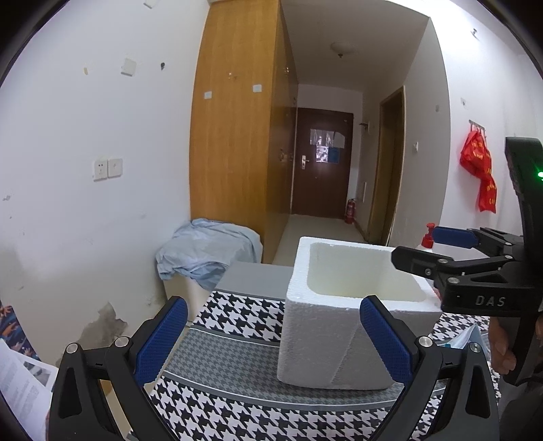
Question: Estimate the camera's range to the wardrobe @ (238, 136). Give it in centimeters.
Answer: roughly 128.8 centimeters

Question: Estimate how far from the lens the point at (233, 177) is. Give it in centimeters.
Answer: roughly 139.8 centimeters

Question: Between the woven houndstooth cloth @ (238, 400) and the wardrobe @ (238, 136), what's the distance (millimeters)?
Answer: roughly 1412 millimeters

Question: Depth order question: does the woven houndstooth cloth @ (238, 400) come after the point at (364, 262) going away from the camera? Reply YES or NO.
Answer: NO

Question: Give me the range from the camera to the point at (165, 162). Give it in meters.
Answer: roughly 1.121 meters

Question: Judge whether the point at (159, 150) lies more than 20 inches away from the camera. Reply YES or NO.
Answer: YES

